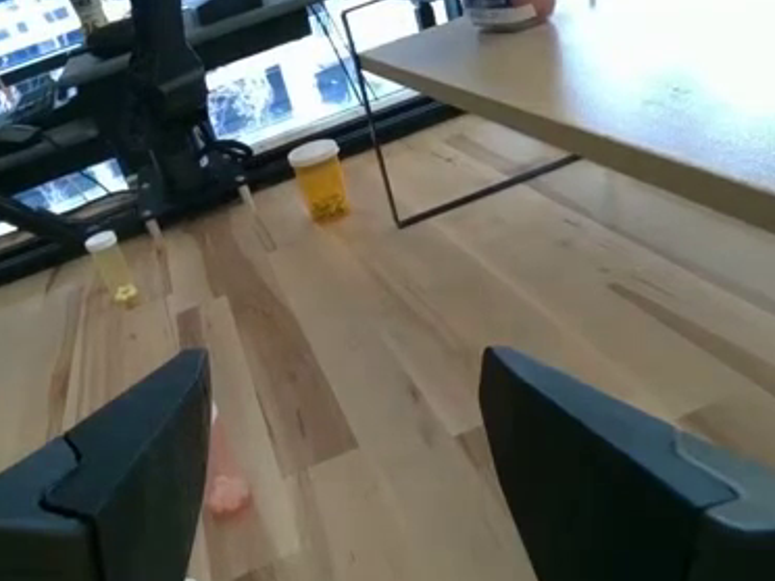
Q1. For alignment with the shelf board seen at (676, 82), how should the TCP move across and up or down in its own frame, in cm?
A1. right by 14.0 cm, then up by 2.8 cm

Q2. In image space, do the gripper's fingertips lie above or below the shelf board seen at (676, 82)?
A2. below

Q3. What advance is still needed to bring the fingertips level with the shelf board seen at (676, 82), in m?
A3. about 0.177 m

